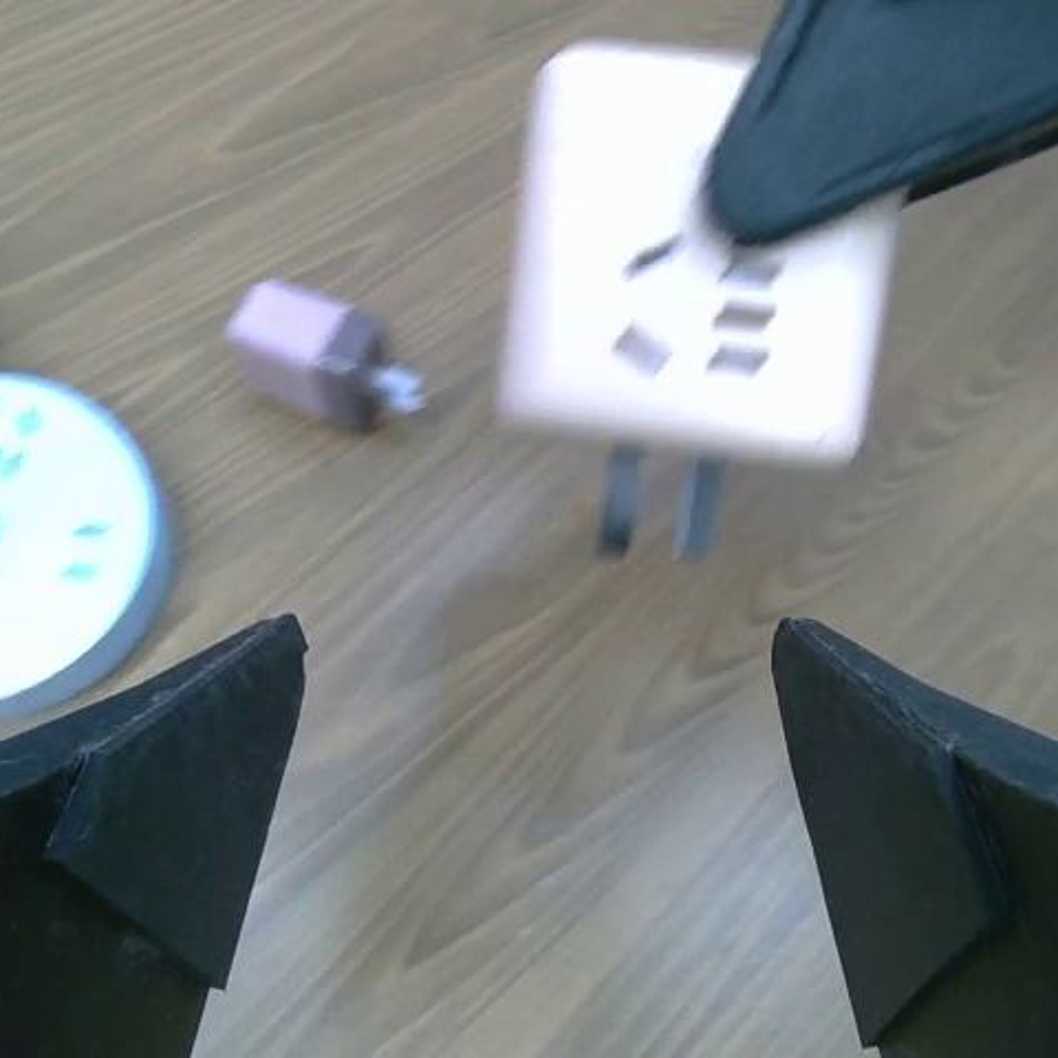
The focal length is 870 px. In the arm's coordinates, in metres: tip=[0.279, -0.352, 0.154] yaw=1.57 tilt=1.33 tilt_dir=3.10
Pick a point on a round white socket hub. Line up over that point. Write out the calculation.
Round white socket hub: pixel (16, 527)
Where the gripper would land: (492, 776)
Offset right in the image ≈ -0.142 m
Offset up in the image ≈ 0.061 m
Image right, in the arm's axes = (cos(yaw), sin(yaw)) = (cos(1.57), sin(1.57)) = (0.001, 1.000)
Image up, in the arm's axes = (-sin(yaw), cos(yaw)) = (-1.000, 0.001)
Move = offset right × image right + offset up × image up = -0.142 × (0.001, 1.000) + 0.061 × (-1.000, 0.001) = (-0.061, -0.142) m
Goal = tip + move = (0.279, -0.352) + (-0.061, -0.142) = (0.218, -0.494) m
Length of the move = √((-0.061)² + (-0.142)²) = 0.155 m
Lined up before moving (within 0.02 m)? 0.155 ≥ 0.02, so no
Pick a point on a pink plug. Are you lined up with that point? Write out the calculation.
Pink plug: pixel (309, 347)
Where the gripper would land: (492, 776)
Offset right in the image ≈ -0.065 m
Offset up in the image ≈ 0.124 m
Image right, in the arm's axes = (cos(yaw), sin(yaw)) = (cos(1.57), sin(1.57)) = (0.001, 1.000)
Image up, in the arm's axes = (-sin(yaw), cos(yaw)) = (-1.000, 0.001)
Move = offset right × image right + offset up × image up = -0.065 × (0.001, 1.000) + 0.124 × (-1.000, 0.001) = (-0.124, -0.065) m
Goal = tip + move = (0.279, -0.352) + (-0.124, -0.065) = (0.155, -0.417) m
Length of the move = √((-0.124)² + (-0.065)²) = 0.140 m
Lined up (within 0.02 m)? 0.140 ≥ 0.02, so no
